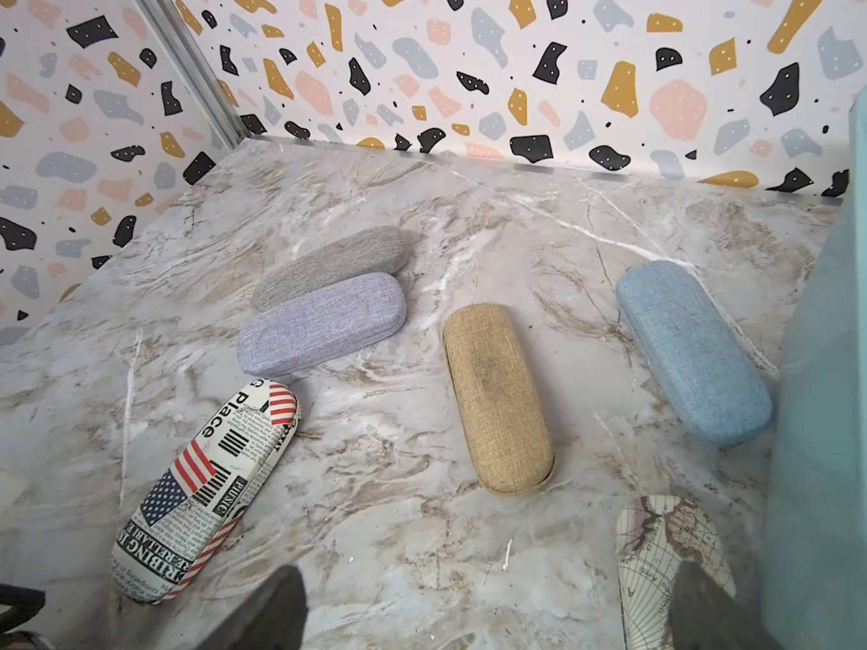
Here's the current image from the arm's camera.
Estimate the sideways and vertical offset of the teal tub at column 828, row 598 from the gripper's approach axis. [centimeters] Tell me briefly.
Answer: Move 12.2 centimeters to the right and 5.9 centimeters down.
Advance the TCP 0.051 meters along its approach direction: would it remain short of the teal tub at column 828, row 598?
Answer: no
